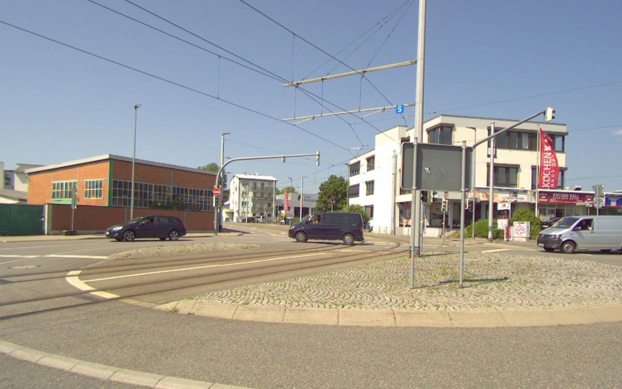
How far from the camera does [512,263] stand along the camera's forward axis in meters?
11.9

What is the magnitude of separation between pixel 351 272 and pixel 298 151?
2502 cm

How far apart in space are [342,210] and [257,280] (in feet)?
170

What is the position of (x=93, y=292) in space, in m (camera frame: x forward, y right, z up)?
(7.50, -4.09, -1.76)

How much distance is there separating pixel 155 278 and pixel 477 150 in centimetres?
3935

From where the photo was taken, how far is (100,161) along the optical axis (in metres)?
31.6

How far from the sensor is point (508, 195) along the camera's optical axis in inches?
1594

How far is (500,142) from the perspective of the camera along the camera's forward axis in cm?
4786

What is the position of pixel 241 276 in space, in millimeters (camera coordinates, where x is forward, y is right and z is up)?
(10117, -1726, -1944)

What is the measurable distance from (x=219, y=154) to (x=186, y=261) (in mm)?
31469

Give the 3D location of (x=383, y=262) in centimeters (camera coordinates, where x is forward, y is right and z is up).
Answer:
(1237, 212, -193)

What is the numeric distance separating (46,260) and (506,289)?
39.1ft

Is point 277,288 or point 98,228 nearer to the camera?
point 277,288

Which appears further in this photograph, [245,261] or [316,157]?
[316,157]

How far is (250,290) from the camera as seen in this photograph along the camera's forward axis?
719 centimetres

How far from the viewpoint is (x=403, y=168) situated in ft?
26.4

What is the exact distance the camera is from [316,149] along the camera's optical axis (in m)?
34.6

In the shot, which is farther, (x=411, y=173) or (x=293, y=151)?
(x=293, y=151)

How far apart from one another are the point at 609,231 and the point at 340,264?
1765 cm

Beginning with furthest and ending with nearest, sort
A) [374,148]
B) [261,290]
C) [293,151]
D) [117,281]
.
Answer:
[374,148]
[293,151]
[117,281]
[261,290]

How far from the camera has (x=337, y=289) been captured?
745 centimetres

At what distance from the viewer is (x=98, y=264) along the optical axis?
11.6 m

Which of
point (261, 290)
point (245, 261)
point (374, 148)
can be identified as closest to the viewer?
point (261, 290)
